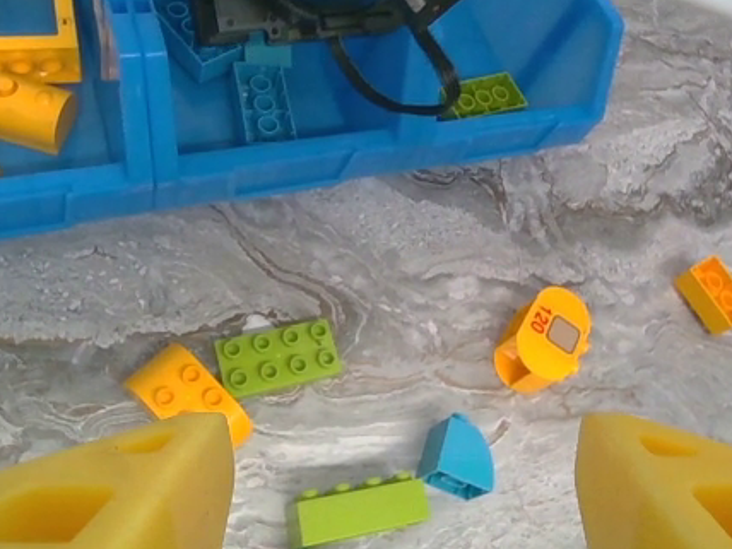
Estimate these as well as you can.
<question>In the camera image, which way does the gripper travel when it goes straight from the orange brick near (x=175, y=385) over to the blue brick near (x=457, y=460): left or right?</question>
<answer>Right.</answer>
<question>Would shifting the blue brick near (x=457, y=460) a little to the right in the picture bring it closer to the orange brick near (x=175, y=385) there?</question>
<answer>No.</answer>
